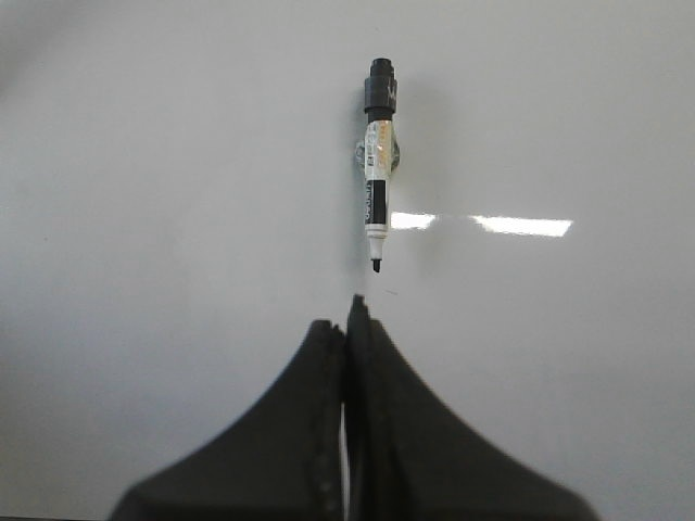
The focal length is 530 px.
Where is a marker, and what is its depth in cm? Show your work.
Location: (380, 86)
Endpoints: (377, 271), (381, 58)
Size in pixels = √((381 − 377)² + (271 − 58)²) = 213 px
Real size ≈ 13.9 cm
Distance = focal length × real size / size in pixels = 530 × 13.9 / 213 = 34.6 cm
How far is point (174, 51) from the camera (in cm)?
37.3
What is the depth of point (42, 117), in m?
0.369
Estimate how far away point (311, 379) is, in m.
0.093
